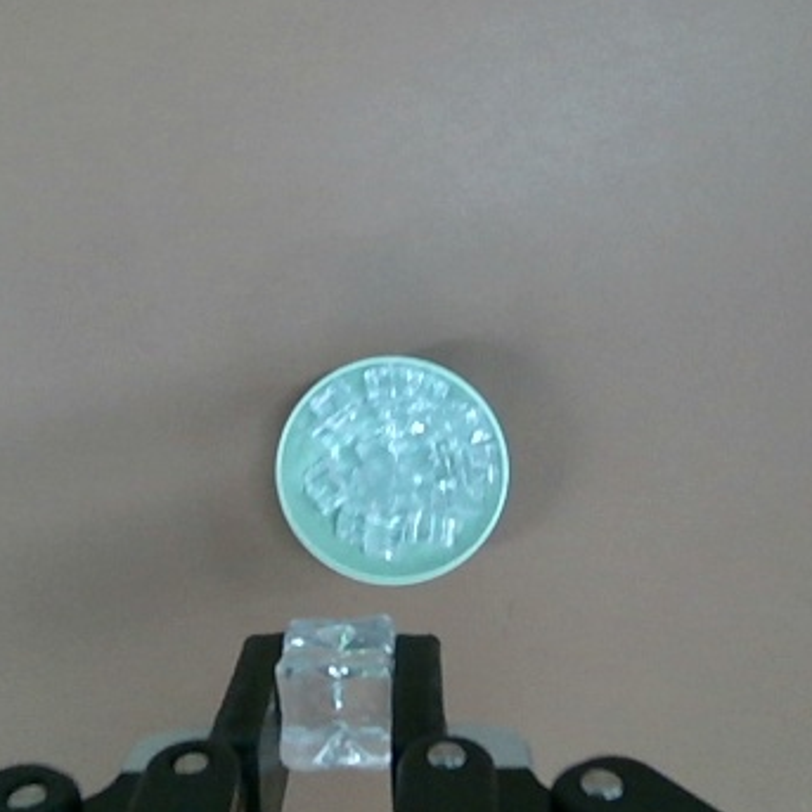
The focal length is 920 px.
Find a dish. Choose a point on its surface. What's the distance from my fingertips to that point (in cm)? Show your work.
Where the fingertips would meet: at (340, 685), depth ~ 16.4 cm
Dish: at (287, 467), depth ~ 53.3 cm
Forward = object depth - fingertip depth = 53.3 - 16.4 = 36.9 cm
Right of the fingertips ~ -5.5 cm
Down from the fingertips ~ 0.8 cm
Total distance = sqrt(forward**2 + right**2 + down**2) = sqrt(36.9**2 + (-5.5)**2 + 0.8**2) = 37.3 cm
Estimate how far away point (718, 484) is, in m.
0.577
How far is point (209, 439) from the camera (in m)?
0.581
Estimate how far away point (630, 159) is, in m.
0.552
